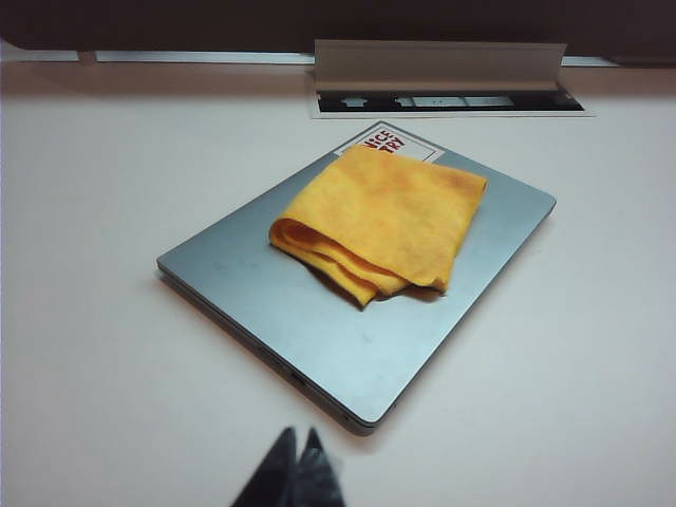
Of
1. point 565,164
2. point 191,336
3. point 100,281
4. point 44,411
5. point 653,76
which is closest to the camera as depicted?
point 44,411

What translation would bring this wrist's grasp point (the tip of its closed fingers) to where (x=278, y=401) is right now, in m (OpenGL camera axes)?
(-0.039, -0.065, -0.242)

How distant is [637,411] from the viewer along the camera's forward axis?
0.350m

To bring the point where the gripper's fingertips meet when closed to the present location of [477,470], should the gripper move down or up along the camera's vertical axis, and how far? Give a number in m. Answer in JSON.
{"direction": "down", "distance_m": 0.102}

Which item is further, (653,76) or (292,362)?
(653,76)

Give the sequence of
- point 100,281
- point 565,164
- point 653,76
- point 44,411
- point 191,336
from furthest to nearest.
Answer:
point 653,76 > point 565,164 > point 100,281 > point 191,336 > point 44,411

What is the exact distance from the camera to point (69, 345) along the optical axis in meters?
0.358

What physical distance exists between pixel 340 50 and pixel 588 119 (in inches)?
13.91

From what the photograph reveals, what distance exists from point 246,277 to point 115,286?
11.2 centimetres

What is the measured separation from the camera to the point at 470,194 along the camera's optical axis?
448 mm

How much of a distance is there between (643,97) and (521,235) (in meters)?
0.446

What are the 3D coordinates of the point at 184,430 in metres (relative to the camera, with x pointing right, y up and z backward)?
(-0.108, -0.116, -0.319)

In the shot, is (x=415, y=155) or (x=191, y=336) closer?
(x=191, y=336)

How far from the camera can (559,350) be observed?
385 millimetres

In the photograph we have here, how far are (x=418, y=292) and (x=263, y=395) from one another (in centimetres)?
14.5

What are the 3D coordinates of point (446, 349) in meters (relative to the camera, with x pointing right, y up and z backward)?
(0.078, -0.074, -0.378)

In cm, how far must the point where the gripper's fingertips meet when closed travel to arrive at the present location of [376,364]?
24.9

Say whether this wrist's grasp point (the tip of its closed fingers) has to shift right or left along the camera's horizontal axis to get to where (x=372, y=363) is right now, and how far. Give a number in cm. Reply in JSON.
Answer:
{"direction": "right", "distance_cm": 2.7}

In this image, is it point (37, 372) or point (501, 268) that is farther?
point (501, 268)

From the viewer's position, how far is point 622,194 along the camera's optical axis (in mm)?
541

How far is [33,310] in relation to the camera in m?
0.379

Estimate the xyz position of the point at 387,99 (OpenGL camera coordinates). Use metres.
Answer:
(0.056, 0.216, -0.667)

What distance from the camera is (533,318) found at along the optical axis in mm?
406

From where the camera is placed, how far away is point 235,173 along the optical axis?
521 mm

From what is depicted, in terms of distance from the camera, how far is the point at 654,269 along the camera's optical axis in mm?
457

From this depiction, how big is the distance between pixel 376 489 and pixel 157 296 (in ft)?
0.749

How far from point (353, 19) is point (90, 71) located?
370mm
